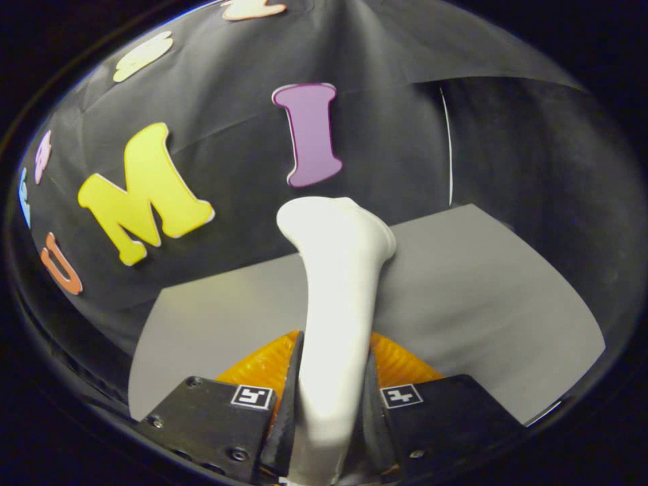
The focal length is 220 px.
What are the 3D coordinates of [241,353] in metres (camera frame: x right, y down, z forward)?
(-0.075, 0.112, 0.159)

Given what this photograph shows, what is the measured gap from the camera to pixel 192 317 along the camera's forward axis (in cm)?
21.5

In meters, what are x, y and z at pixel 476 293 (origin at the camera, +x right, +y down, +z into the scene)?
(0.128, 0.049, 0.146)

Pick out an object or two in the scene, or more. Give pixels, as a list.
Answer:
- white garment steamer [337, 297]

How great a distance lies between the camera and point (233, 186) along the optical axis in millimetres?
446

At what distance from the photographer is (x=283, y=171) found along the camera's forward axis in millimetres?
457

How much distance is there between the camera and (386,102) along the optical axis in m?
0.371

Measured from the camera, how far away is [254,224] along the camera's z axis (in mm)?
513

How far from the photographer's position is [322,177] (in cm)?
48.7

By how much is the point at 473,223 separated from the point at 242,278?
304 mm

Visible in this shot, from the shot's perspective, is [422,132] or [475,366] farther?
[422,132]

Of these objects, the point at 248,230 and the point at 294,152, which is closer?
the point at 294,152

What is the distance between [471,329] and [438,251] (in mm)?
106

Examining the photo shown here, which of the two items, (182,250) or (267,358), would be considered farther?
(182,250)

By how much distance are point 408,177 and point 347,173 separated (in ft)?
0.517

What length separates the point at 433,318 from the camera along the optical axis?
0.144 meters

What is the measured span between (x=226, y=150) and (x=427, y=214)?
0.552 meters

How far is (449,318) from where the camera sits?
0.137m
